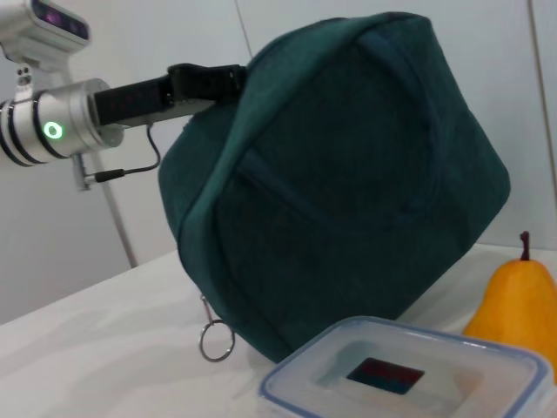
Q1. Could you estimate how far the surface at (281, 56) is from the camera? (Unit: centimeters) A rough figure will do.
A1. 32 centimeters

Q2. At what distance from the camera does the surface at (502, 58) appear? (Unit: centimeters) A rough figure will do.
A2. 44 centimeters

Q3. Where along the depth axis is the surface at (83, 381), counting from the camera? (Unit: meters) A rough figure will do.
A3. 0.47 meters

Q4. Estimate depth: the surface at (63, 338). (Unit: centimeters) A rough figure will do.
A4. 60 centimeters

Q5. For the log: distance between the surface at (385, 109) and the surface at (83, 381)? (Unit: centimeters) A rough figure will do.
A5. 36 centimeters

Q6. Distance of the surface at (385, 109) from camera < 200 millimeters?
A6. no

